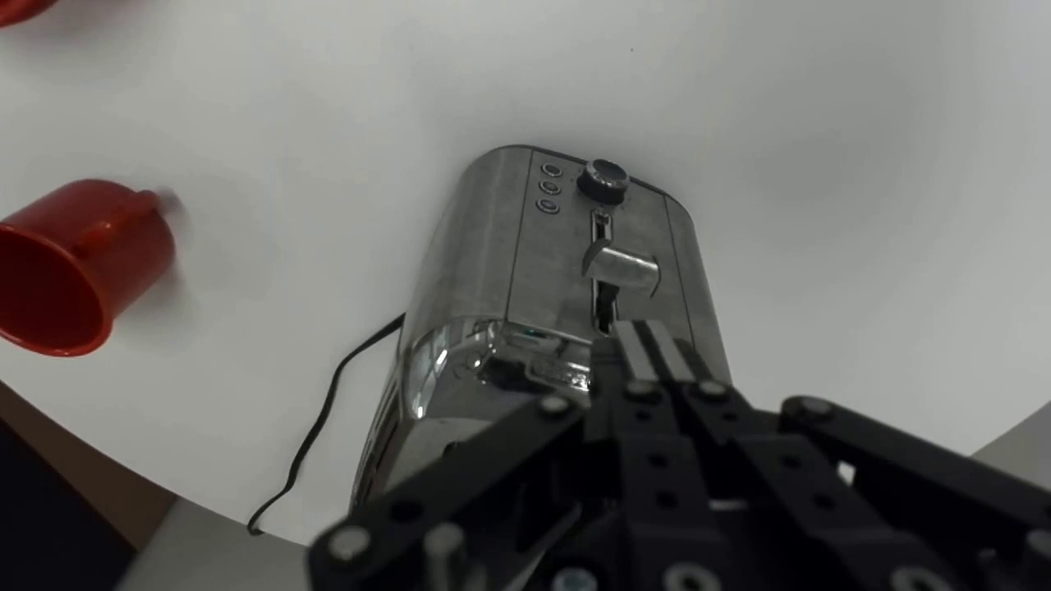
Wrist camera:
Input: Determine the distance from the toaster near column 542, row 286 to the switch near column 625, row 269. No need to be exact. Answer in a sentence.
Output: Taking depth into account, the toaster near column 542, row 286 and the switch near column 625, row 269 are 4 centimeters apart.
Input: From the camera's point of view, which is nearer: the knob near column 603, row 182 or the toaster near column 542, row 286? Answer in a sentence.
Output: The nearer to the camera, of the knob near column 603, row 182 and the toaster near column 542, row 286, is the toaster.
